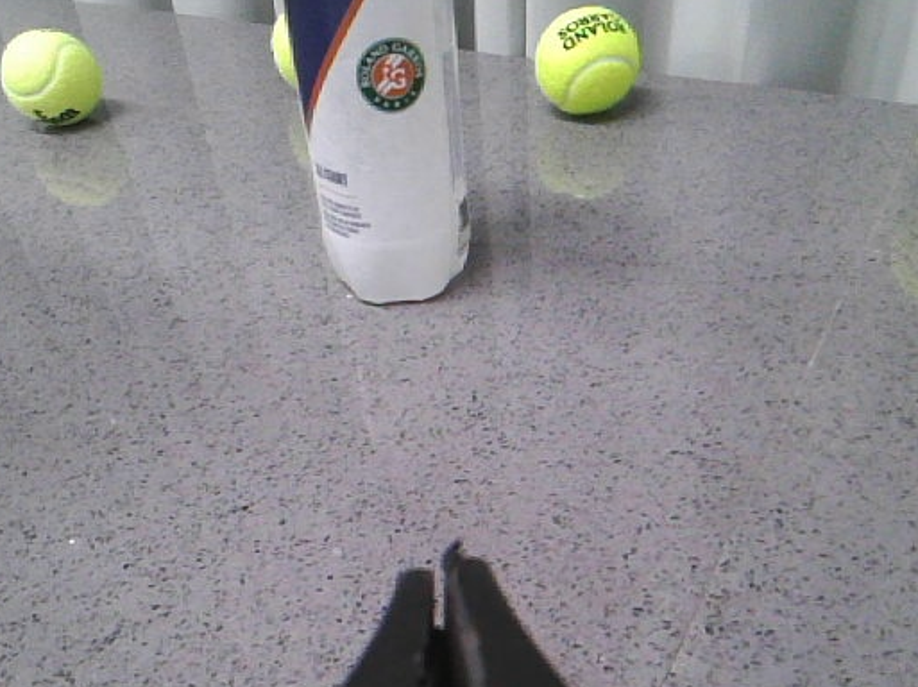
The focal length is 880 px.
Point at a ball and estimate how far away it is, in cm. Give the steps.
Location: (587, 52)
Endpoints: (535, 59), (639, 59)
Span in pixels = 639 − 535 = 104 px
True span ≈ 6.6 cm
Distance from the camera = focal length × true span / span in pixels = 880 × 6.6 / 104 = 55.8 cm
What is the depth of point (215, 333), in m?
0.43
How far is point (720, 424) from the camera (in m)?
0.35
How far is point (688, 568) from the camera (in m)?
0.30
